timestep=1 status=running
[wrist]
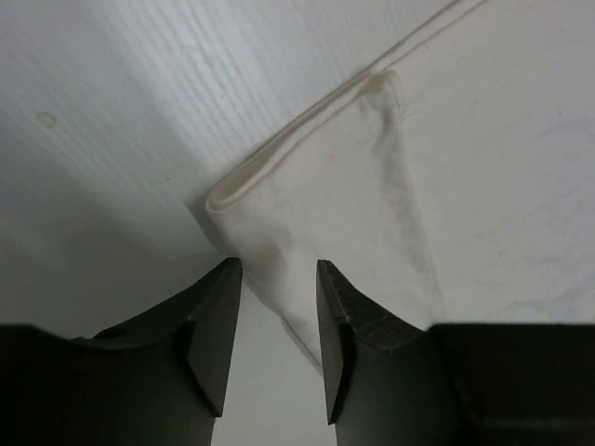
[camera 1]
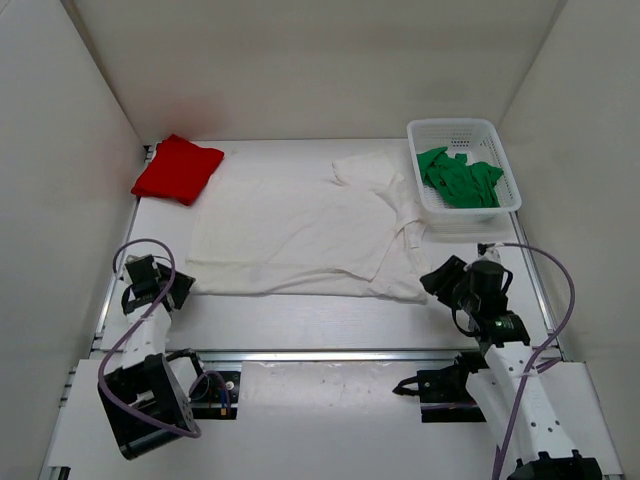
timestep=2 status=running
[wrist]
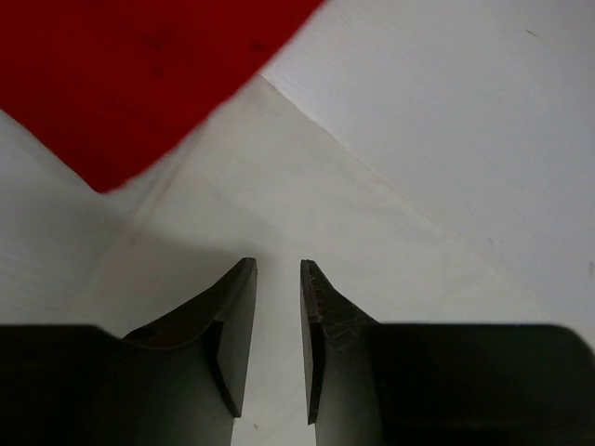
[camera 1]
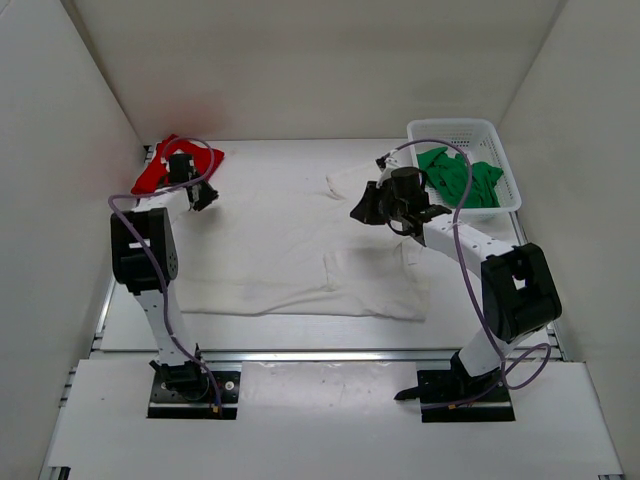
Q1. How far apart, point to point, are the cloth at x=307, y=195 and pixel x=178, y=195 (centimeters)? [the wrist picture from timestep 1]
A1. about 5.9 centimetres

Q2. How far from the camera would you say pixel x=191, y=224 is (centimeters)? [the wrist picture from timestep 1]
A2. about 14.5 centimetres

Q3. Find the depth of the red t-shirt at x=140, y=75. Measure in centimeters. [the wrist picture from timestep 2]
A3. about 11.9 centimetres

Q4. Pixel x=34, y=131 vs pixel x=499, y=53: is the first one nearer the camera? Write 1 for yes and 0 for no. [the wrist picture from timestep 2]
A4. 1

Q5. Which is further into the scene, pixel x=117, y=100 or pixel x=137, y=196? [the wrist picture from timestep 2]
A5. pixel x=137, y=196

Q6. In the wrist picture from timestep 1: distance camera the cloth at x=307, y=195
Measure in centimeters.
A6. about 16.9 centimetres

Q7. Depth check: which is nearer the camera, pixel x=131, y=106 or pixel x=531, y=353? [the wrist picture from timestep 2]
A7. pixel x=531, y=353

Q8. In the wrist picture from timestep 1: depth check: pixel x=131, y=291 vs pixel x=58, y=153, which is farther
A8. pixel x=131, y=291

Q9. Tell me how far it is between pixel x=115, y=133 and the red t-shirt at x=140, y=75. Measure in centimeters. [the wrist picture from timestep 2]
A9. about 2.1 centimetres

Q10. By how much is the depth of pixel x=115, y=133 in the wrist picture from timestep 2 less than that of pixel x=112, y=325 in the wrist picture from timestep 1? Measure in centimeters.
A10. 2.3 centimetres

